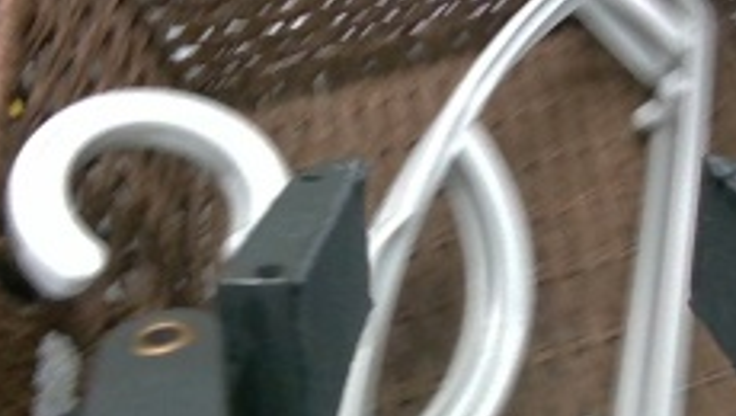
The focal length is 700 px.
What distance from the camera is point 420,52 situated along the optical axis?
0.314m

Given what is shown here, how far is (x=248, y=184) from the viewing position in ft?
0.650

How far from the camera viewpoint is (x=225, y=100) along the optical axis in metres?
0.319

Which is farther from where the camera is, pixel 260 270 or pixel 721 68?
pixel 721 68

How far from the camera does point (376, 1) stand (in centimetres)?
29.7

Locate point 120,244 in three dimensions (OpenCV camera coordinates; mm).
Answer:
(-73, 10, 224)

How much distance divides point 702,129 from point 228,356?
0.780 ft

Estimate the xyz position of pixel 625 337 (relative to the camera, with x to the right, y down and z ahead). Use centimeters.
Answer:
(8.9, 4.5, 23.2)

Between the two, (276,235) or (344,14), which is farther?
(344,14)

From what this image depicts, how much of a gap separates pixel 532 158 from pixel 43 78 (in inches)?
6.73

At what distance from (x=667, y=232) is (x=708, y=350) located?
4.4 cm

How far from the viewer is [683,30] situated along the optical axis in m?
0.263

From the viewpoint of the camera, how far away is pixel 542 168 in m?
0.272

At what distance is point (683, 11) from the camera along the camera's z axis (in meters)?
0.274

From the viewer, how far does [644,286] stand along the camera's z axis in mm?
235

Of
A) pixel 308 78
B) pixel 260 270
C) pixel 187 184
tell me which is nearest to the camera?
pixel 260 270

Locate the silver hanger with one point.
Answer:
(491, 196)

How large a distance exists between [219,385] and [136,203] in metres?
0.182
